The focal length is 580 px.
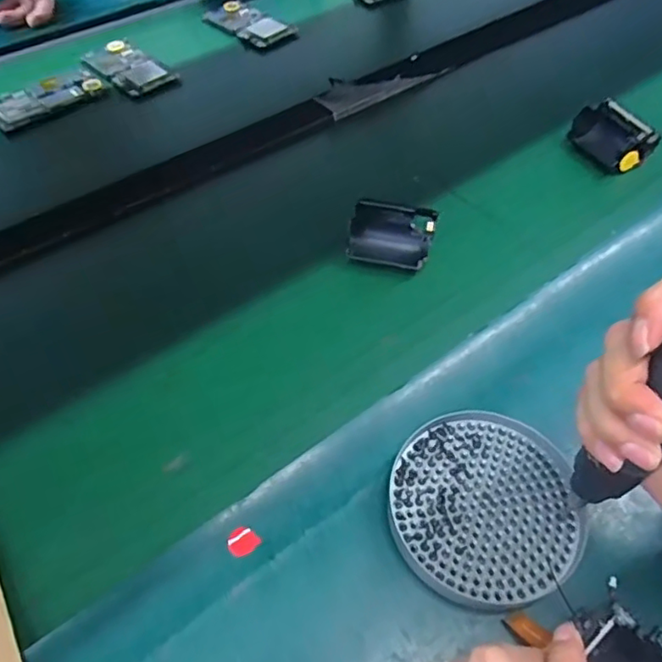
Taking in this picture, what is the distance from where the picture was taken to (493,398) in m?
0.42

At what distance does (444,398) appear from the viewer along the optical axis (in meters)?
0.41

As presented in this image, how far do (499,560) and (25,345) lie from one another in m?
0.36

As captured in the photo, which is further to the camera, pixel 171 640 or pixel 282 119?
pixel 282 119

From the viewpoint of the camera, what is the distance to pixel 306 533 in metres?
0.35

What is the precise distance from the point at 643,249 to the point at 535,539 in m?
0.28

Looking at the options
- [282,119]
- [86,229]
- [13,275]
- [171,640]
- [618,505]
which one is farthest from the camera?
[282,119]

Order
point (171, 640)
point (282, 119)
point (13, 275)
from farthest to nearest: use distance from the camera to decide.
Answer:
point (282, 119) > point (13, 275) > point (171, 640)

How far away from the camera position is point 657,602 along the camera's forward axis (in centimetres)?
33.0

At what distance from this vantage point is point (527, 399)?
0.43 m

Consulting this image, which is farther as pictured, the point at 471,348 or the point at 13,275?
the point at 13,275

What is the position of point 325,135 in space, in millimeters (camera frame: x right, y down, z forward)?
(-6, -211, 633)

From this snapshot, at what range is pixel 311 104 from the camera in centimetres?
63.7

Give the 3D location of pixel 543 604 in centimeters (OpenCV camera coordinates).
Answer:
(11.8, 15.2, 32.2)

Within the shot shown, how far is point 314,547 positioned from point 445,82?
56.7cm

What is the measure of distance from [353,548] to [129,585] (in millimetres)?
131

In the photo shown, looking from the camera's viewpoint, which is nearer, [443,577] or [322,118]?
[443,577]

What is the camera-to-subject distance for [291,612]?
1.071ft

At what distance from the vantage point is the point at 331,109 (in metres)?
0.63

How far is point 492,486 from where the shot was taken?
0.36 meters

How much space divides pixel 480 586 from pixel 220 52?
0.65m

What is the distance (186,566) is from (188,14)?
2.278ft

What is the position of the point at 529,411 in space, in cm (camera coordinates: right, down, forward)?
(14.4, 5.8, 42.3)
